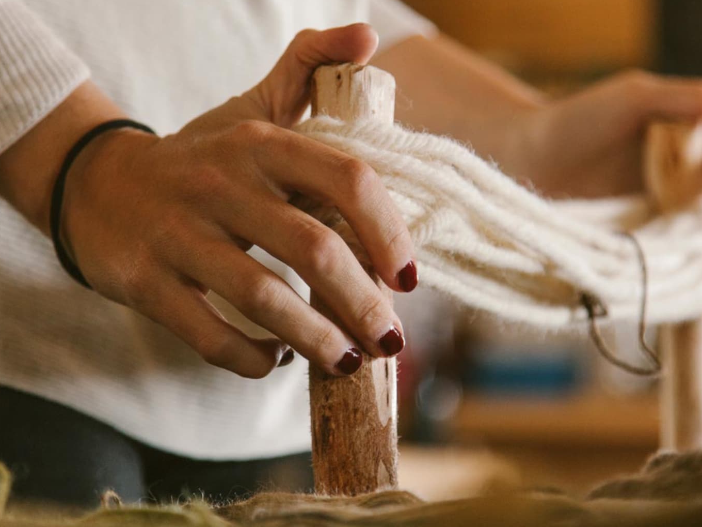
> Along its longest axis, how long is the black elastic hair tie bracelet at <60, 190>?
0.06 m
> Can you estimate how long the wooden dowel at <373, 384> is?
0.17 m
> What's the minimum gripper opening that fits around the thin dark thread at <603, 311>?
0.03 m
